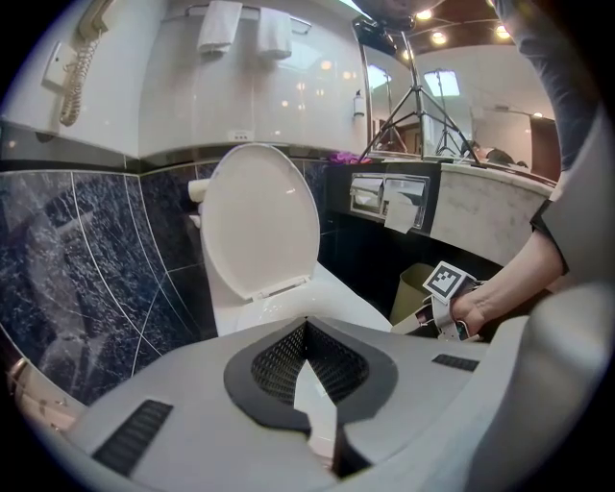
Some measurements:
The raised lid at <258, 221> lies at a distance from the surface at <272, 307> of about 24.8 cm.
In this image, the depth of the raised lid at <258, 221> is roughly 40.7 cm.
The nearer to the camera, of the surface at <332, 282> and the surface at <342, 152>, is the surface at <332, 282>.
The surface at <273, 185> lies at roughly 41.7 cm from the camera.
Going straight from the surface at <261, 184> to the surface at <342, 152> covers 57.0 cm.
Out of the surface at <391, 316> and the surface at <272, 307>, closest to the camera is the surface at <272, 307>.
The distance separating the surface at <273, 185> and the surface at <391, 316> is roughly 88.7 cm.
